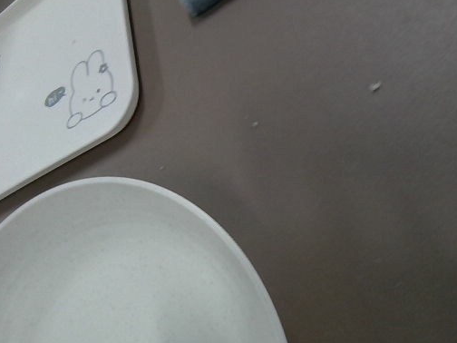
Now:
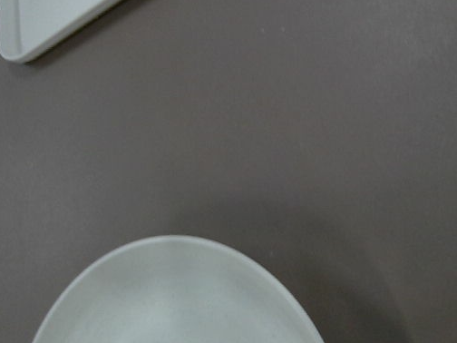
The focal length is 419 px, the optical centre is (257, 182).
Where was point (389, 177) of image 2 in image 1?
out of view
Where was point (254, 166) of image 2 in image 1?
out of view
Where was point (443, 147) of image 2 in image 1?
out of view
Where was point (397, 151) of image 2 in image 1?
out of view
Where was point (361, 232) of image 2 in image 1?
out of view
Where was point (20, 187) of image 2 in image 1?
out of view
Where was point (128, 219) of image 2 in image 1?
out of view
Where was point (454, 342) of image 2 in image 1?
out of view
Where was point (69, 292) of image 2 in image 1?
out of view
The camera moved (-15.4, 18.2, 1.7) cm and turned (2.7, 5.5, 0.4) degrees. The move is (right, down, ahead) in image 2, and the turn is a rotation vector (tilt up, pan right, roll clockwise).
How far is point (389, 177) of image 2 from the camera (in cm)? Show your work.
Match in image 1: out of view, so can't triangulate
Depth by eye ≈ 21.8 cm
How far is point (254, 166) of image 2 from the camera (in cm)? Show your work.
Match in image 1: out of view, so can't triangulate
Depth by eye ≈ 25.2 cm
